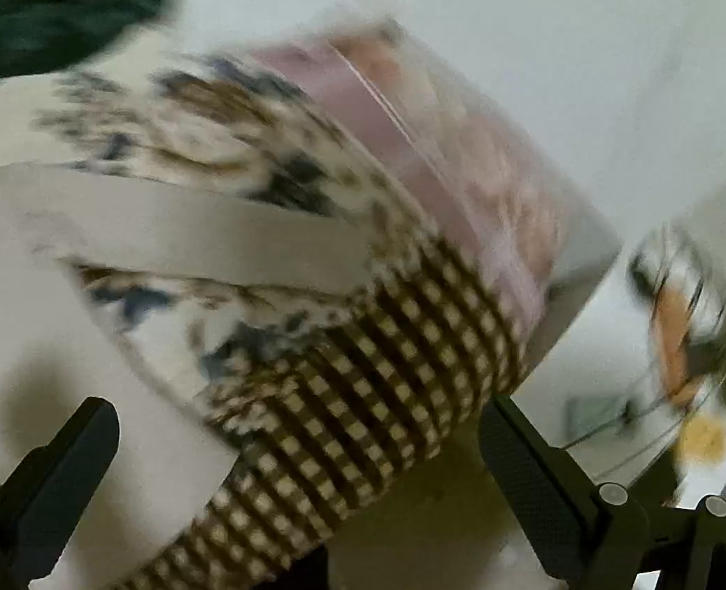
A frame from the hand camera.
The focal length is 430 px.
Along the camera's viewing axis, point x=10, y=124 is fourteen inches out.
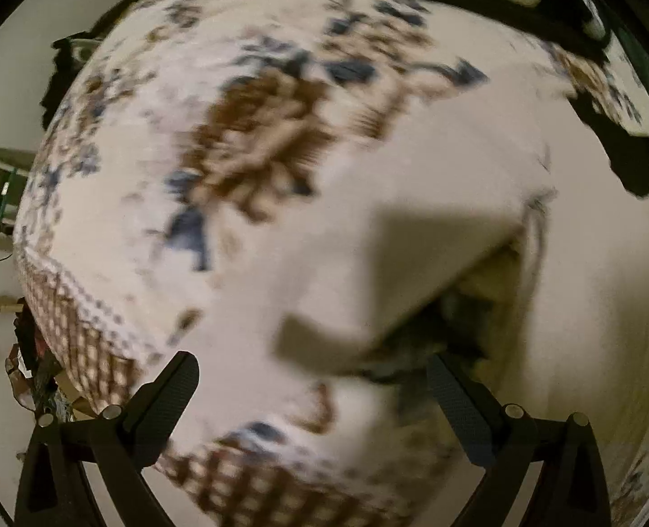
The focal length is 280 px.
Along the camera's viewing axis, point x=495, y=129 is seven inches out.
